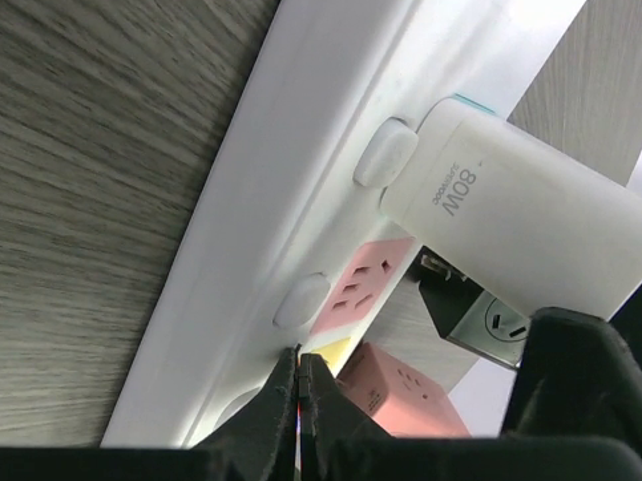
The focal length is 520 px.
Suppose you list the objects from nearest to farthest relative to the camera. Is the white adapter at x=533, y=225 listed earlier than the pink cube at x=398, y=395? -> Yes.
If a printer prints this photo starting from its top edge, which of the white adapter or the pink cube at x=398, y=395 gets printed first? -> The white adapter.
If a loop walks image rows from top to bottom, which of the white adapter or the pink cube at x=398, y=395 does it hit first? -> The white adapter.
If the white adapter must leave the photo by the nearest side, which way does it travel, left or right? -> Right.
